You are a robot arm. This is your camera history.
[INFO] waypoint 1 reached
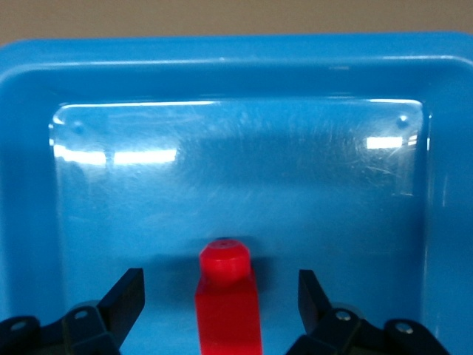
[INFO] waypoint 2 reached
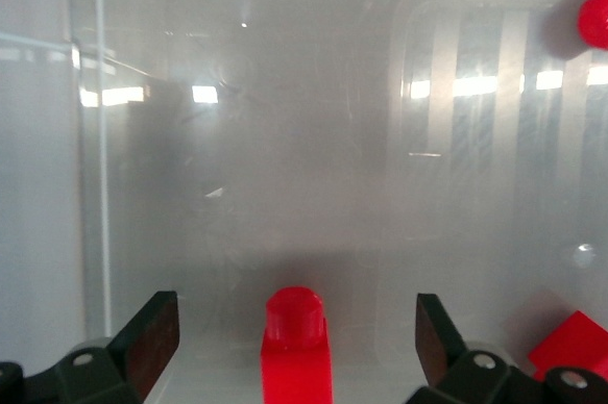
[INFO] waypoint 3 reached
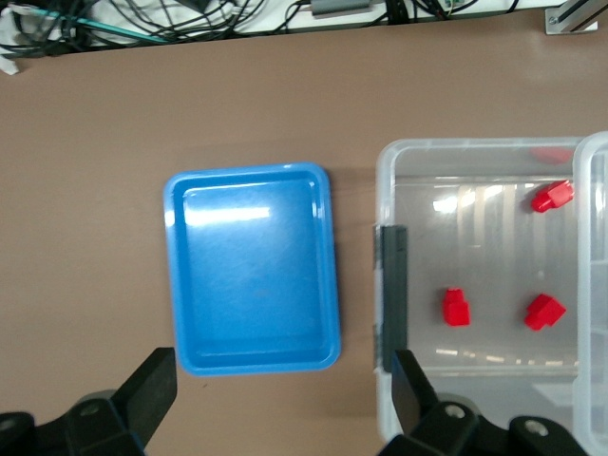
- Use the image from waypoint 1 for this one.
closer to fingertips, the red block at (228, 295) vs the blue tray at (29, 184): red block
